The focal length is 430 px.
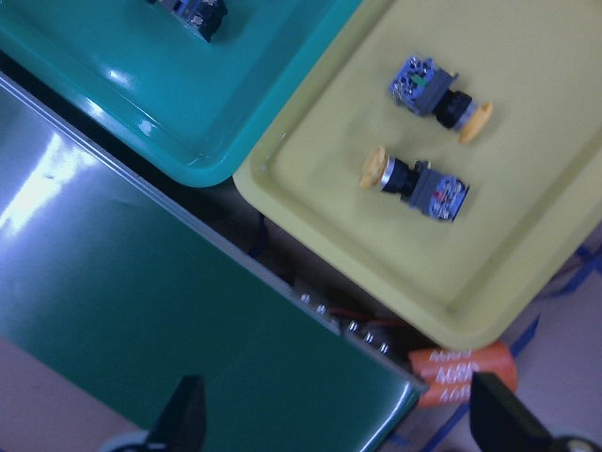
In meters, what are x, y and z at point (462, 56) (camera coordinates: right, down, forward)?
(0.126, -0.134, 0.351)

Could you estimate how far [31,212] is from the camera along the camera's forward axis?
29.7 cm

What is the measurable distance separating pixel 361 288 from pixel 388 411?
0.10 meters

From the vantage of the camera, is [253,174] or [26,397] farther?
[26,397]

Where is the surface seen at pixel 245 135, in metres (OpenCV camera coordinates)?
(-0.047, -0.067, 0.330)

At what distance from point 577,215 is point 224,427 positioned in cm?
32.4

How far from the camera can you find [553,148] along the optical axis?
14.22 inches

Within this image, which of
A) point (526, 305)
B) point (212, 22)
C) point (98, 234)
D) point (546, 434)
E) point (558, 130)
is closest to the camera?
point (546, 434)

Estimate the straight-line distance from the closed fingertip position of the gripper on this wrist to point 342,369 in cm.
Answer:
16.2

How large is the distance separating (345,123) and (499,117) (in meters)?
0.13

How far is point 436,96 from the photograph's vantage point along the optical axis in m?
0.33

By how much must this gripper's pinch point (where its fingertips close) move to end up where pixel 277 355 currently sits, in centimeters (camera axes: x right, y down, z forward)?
(-3.2, 3.5, 15.3)

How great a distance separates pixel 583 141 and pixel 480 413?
312mm

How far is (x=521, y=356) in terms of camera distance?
0.39 metres

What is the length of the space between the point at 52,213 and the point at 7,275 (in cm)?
5.6

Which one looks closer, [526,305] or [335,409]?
[335,409]

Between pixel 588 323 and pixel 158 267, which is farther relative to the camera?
pixel 588 323

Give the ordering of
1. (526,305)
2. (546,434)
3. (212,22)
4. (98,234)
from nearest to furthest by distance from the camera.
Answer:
(546,434) → (98,234) → (212,22) → (526,305)

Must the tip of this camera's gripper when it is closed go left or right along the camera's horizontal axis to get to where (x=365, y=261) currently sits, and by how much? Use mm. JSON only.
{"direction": "right", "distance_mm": 38}

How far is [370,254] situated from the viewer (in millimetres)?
374

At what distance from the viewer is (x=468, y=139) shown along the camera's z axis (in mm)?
345

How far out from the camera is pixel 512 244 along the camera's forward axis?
0.37m

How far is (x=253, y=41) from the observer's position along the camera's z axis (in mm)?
346

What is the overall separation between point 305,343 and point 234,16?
0.845 feet

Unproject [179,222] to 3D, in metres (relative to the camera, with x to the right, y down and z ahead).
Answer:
(-0.087, 0.000, 0.298)

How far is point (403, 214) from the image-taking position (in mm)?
369

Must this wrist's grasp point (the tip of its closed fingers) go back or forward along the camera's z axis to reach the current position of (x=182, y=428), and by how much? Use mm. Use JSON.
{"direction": "back", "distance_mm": 43}
